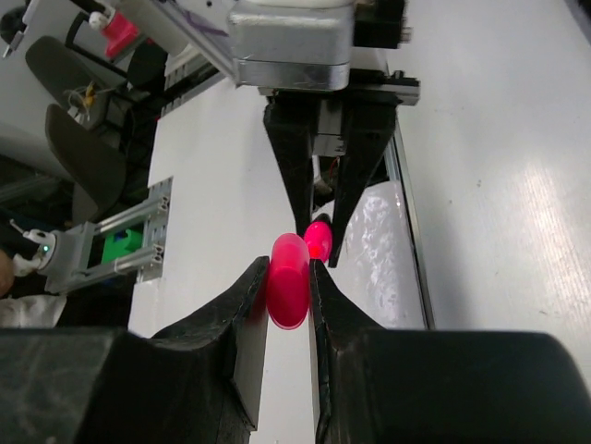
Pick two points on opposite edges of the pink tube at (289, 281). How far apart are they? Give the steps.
True size ≈ 1.2 cm
Opposite edges: (268, 281), (308, 281)
Size in the image = 308 - 268 = 40 px
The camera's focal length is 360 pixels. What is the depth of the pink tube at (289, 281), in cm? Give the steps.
Distance = focal length · true size / size in the image = 360 · 1.2 / 40 = 10.8 cm
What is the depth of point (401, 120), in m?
0.55
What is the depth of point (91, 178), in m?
1.68
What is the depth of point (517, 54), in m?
0.48
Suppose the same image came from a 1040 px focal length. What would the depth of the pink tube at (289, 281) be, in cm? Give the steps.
Distance = focal length · true size / size in the image = 1040 · 1.2 / 40 = 31.2 cm
